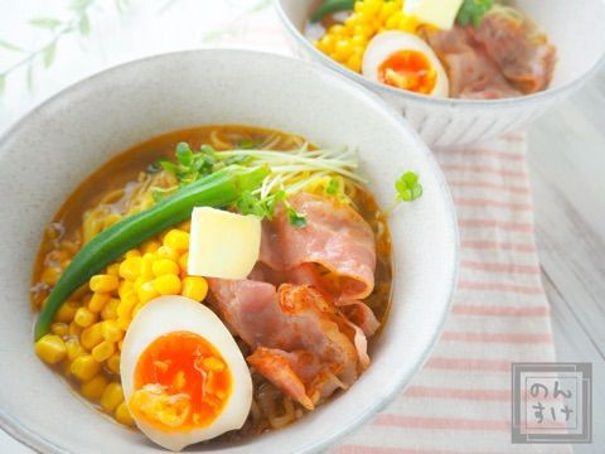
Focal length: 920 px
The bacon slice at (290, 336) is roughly 0.04 metres across.
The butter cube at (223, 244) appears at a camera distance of 0.34 metres.
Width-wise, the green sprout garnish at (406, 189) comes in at 0.01 metres.
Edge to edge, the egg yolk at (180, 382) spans 0.03 metres.
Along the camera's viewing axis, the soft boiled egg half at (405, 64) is 0.43 metres out.
